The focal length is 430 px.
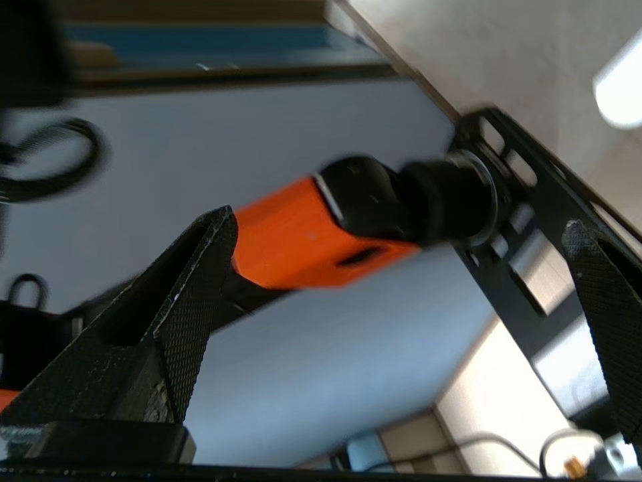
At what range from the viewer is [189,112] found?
1139 mm

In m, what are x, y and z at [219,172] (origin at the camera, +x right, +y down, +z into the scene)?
(-0.236, -0.160, 1.032)

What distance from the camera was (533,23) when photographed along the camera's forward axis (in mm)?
1022

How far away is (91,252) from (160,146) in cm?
31.0

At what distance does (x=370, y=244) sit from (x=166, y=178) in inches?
30.76

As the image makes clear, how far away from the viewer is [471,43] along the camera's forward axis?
125.8 cm

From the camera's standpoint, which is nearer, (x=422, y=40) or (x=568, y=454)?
(x=568, y=454)

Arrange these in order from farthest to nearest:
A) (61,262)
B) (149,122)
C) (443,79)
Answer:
(443,79)
(149,122)
(61,262)

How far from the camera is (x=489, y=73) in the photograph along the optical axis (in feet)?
3.963

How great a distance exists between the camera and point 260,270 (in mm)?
324

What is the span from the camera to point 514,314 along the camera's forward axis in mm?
381

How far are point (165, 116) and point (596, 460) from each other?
3.638 ft

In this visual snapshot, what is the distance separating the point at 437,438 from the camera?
68.16 inches

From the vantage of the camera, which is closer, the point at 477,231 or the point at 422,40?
the point at 477,231

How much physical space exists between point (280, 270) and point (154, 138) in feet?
2.833

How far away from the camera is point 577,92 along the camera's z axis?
3.088 feet

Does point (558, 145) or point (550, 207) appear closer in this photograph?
point (550, 207)

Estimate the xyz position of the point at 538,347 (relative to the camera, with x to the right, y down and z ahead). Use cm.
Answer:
(18.7, 9.1, 35.4)

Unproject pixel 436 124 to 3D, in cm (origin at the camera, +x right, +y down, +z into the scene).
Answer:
(35.3, -35.9, 129.4)

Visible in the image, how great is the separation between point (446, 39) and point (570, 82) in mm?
533

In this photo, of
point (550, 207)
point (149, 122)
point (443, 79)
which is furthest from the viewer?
point (443, 79)

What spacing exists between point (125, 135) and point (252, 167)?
0.298 meters

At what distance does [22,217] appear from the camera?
0.882 metres
